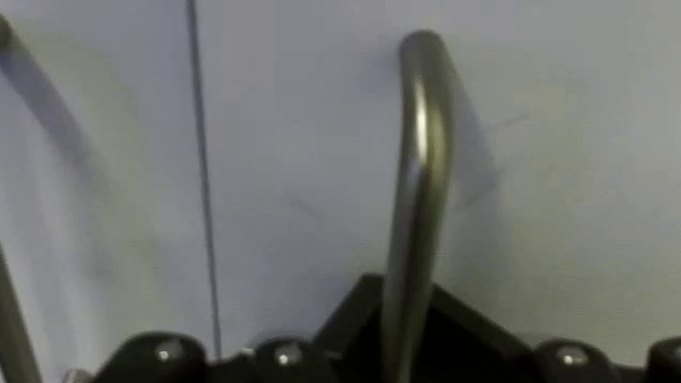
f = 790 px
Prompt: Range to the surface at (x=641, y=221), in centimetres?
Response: 18.0

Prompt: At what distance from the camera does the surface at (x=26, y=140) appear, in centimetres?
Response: 17.1

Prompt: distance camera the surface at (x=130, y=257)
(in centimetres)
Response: 19.0

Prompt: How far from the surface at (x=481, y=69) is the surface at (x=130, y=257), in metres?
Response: 0.094

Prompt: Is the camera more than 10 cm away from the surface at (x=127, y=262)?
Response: yes

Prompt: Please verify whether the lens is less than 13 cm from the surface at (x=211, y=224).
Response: no

